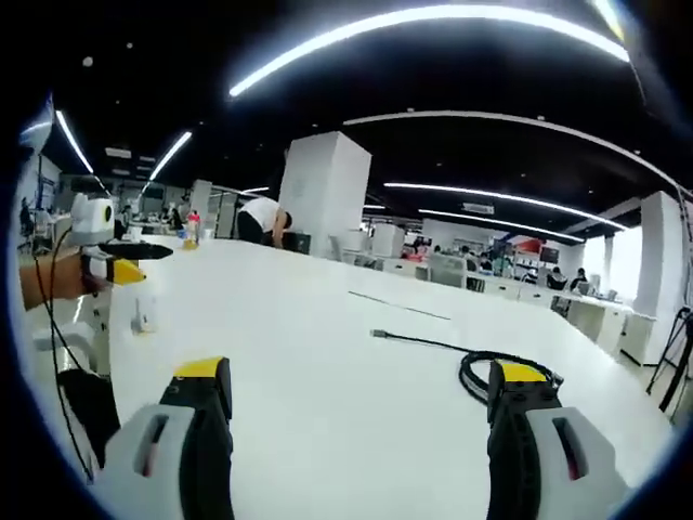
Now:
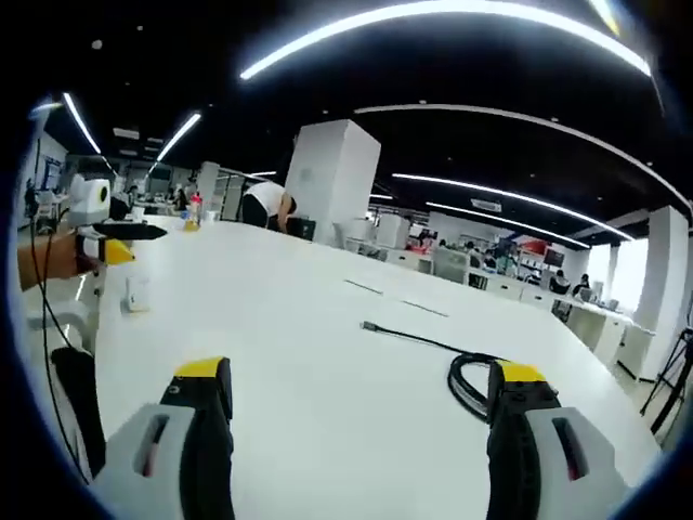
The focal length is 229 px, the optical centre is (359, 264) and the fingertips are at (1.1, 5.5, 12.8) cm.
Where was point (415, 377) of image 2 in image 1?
[421, 378]
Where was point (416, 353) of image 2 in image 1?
[422, 355]
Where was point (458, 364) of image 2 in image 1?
[467, 362]
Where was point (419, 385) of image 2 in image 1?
[425, 385]
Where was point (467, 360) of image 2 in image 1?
[473, 358]
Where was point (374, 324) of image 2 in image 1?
[383, 331]
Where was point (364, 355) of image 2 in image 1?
[368, 361]
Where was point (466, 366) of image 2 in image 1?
[475, 364]
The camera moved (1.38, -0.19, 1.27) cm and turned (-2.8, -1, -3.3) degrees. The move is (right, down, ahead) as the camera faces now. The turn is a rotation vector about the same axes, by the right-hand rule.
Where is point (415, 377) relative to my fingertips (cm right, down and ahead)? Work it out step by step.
In image 1: (421, 378)
Lens distortion: too large to triangulate
Estimated depth: about 23.5 cm
Right of the camera: about 6.5 cm
Down from the camera: about 13.0 cm
Offset = (right, down, depth) - fingertips = (6.5, 13.0, 23.5) - (1.1, 5.5, 12.8) = (5.4, 7.5, 10.7) cm
Would the fingertips close on that exact spot? no
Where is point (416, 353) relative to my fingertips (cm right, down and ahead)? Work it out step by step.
In image 1: (422, 355)
Lens distortion: small
Without the rotation = (422, 355) rotated by (2.8, 1, 3.3) degrees = (420, 346)
Parallax in y = 346 - 353 = -7 px, too small to triangulate
Estimated depth: about 29.4 cm
Right of the camera: about 7.9 cm
Down from the camera: about 12.4 cm
Offset = (right, down, depth) - fingertips = (7.9, 12.4, 29.4) - (1.1, 5.5, 12.8) = (6.8, 6.9, 16.6) cm
Would the fingertips close on that exact spot? no
